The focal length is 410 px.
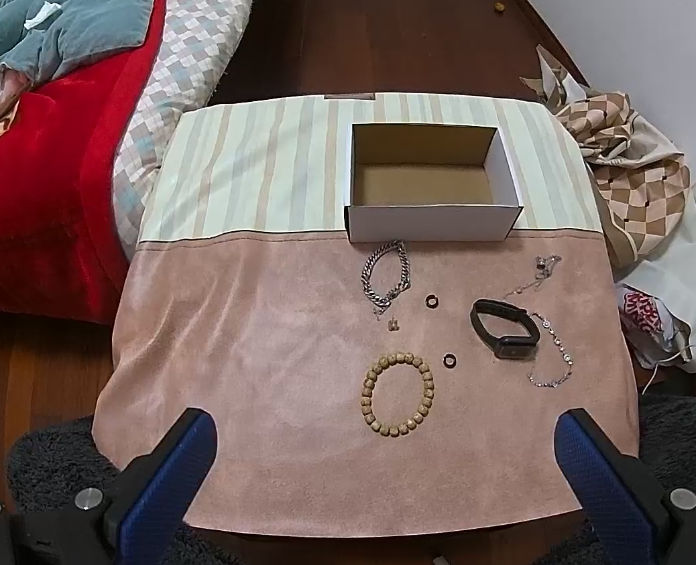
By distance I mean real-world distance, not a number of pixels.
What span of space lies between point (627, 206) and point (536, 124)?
41.2 centimetres

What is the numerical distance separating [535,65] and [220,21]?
3.743 feet

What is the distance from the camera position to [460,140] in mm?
447

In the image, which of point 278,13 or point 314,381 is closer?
point 314,381

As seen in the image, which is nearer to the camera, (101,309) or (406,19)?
(101,309)

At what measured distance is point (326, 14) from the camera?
4.688 feet

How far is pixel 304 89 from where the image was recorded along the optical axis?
120.5cm

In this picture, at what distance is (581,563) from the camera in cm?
24.6

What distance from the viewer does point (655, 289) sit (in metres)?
0.662

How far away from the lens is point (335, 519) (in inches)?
12.74

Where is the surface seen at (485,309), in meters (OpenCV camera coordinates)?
(0.139, 0.027, 0.398)

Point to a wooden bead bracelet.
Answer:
(398, 396)

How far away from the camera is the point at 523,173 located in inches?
18.86

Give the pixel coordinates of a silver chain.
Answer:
[385,275]

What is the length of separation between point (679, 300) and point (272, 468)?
2.597ft

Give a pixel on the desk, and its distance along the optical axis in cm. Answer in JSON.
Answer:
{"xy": [259, 372], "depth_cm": 38.6}

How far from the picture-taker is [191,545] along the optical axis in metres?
0.286

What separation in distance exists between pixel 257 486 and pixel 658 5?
50.74 inches

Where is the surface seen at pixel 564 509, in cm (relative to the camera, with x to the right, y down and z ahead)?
(20.2, 21.7, 30.9)

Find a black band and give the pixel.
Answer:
(504,329)

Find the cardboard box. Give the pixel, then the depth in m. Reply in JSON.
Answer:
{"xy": [432, 192], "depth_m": 0.466}

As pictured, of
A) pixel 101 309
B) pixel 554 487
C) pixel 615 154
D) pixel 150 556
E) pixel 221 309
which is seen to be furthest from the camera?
pixel 615 154
